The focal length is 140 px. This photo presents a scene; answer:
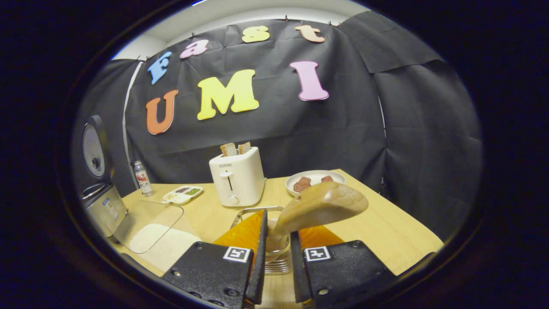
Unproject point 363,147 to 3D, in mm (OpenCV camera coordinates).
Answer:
(504, -62, 671)

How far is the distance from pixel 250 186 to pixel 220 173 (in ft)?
0.307

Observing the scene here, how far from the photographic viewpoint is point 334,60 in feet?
1.945

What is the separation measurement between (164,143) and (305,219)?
3.021ft

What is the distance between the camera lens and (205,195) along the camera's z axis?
18.43 inches

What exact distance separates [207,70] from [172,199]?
2.753 feet

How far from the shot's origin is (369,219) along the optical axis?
0.753ft

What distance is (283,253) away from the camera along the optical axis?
119mm

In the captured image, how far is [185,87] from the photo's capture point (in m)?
0.616

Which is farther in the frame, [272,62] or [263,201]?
[272,62]

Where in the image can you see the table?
(386, 231)

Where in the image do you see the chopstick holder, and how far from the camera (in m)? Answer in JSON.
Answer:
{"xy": [274, 252], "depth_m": 0.116}

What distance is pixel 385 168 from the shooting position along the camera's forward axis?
2.223 feet

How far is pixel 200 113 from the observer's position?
65.3cm

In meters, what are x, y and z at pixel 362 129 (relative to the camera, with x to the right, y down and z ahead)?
(0.491, -0.177, 0.654)

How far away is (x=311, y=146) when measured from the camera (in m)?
0.672

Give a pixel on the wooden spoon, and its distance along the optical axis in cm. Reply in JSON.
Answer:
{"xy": [321, 206], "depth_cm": 6.7}

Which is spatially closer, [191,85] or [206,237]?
[206,237]

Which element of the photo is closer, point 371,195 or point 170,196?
point 371,195

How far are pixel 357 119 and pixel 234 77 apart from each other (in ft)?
2.455
